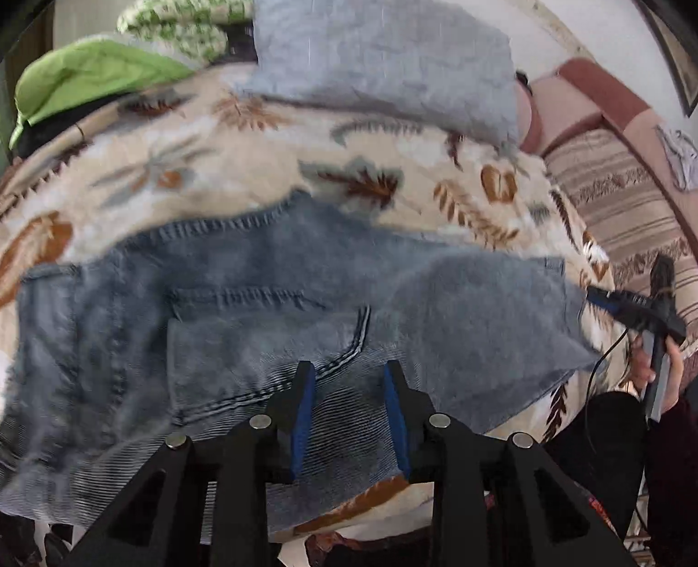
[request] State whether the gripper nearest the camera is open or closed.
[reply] Open
[request] What's the length of the vector from the leaf-print blanket at (256,134) to the surface at (424,420) in centimeters? No need to be exact. Say it as you would aloud.
[reply] thirty-eight centimetres
[request] What distance separates the surface at (262,244) from the camera in centimeters? No need to be exact. Say it as you would aloud.
[reply] twenty-one centimetres
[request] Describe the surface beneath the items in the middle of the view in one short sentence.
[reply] They are on a bed-like surface covered with a cream, leaf-patterned fabric.
[request] Depth estimate for the surface at (456,394), please. Answer in centimeters. No need to be exact. Say it as you would aloud.
[reply] twenty centimetres
[request] Which one is farther, camera-wise: the leaf-print blanket at (256,134) or the surface at (337,252)?
[reply] the leaf-print blanket at (256,134)
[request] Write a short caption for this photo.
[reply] Gripper over a grey denim garment
